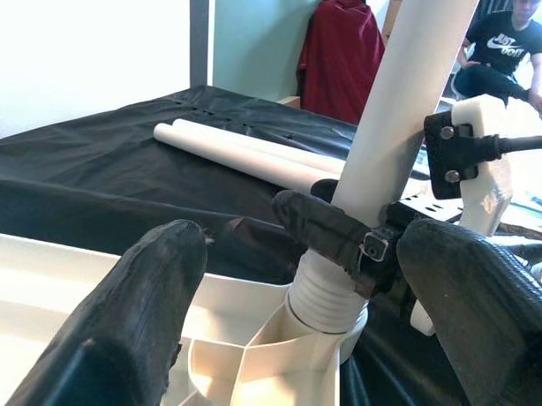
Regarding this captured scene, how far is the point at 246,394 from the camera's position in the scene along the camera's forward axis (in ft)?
0.66

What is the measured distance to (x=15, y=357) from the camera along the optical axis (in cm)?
18.7

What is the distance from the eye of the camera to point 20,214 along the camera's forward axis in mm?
300

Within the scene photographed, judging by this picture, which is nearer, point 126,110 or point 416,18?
point 416,18

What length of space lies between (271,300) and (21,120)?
437mm

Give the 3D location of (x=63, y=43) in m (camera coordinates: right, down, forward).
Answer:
(-0.288, -0.222, 0.500)

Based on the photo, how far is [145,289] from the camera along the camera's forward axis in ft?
0.22

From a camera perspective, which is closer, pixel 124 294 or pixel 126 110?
pixel 124 294

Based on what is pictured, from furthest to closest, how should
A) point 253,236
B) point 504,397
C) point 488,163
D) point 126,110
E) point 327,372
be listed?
1. point 126,110
2. point 253,236
3. point 327,372
4. point 488,163
5. point 504,397

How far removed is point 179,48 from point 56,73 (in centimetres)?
30.7

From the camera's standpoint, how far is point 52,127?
449 millimetres

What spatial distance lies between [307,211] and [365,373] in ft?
0.39

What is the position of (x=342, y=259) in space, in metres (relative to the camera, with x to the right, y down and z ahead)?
(0.040, 0.031, 0.197)

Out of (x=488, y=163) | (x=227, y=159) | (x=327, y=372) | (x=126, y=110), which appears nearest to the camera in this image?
(x=488, y=163)

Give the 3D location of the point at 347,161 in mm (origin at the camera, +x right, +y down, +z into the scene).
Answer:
(43, -23, 200)

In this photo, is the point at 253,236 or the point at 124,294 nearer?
the point at 124,294

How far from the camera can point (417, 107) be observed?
174mm

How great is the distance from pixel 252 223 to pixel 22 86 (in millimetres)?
378

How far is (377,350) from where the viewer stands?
247 millimetres

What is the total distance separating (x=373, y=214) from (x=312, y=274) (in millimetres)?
55

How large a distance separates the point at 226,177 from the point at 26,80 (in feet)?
0.97

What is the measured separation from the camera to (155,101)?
2.133 feet

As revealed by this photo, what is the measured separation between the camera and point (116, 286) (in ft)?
0.22
